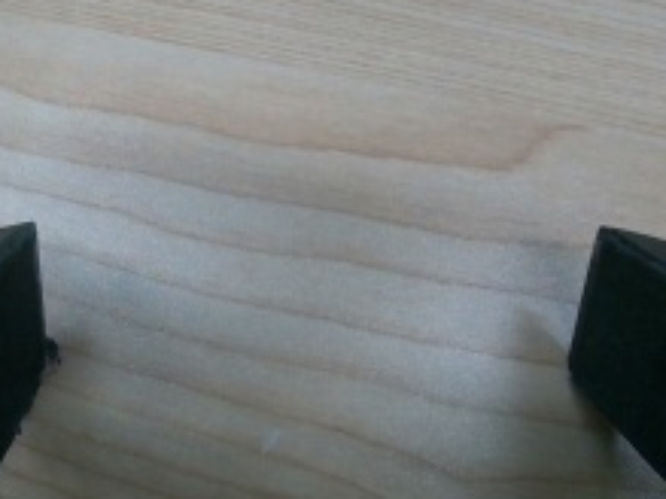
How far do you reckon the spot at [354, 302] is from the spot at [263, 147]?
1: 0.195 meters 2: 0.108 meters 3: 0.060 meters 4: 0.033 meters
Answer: 4: 0.033 meters
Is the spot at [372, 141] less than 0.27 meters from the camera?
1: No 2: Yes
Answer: 2: Yes
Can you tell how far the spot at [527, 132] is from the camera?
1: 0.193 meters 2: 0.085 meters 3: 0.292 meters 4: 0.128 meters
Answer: 4: 0.128 meters
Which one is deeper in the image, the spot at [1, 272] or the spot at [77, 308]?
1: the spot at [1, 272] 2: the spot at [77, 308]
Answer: 2: the spot at [77, 308]
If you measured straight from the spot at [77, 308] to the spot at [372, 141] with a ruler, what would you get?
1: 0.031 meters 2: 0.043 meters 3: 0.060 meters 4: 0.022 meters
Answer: 3: 0.060 meters
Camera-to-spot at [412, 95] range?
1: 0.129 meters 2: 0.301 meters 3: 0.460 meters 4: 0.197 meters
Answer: 1: 0.129 meters
